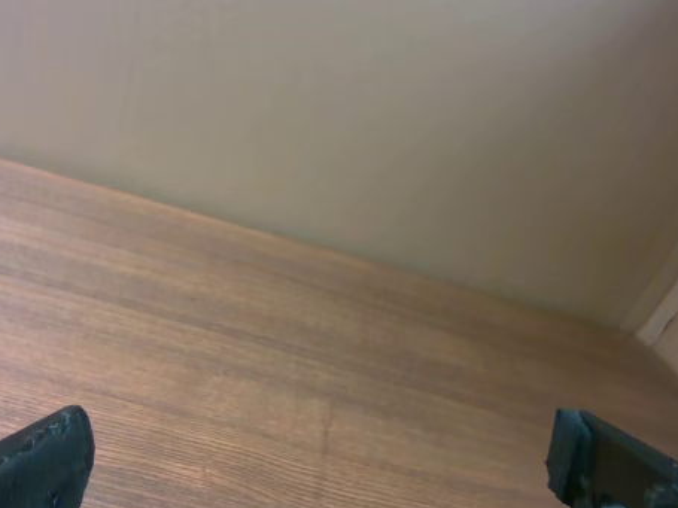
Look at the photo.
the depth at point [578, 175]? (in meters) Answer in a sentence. The distance between the lens and point [578, 175] is 0.620 metres.
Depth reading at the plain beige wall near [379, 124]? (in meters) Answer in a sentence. Relative to the camera, the plain beige wall near [379, 124] sits at a depth of 0.587 metres.
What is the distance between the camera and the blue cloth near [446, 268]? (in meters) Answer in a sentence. I can't answer that: there isn't a blue cloth in the photo.
